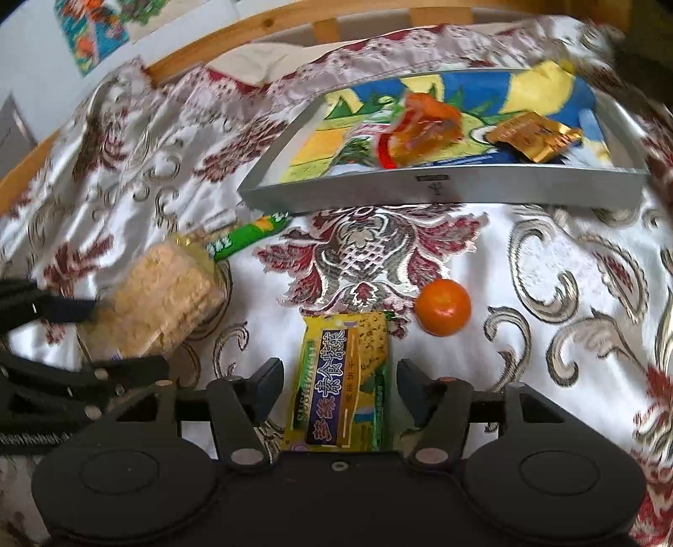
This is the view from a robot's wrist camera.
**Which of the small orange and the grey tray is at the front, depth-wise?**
small orange

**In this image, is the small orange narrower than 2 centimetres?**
No.

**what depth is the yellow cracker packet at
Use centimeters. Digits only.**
13.5

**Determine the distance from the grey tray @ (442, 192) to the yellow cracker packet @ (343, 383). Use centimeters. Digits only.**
15.5

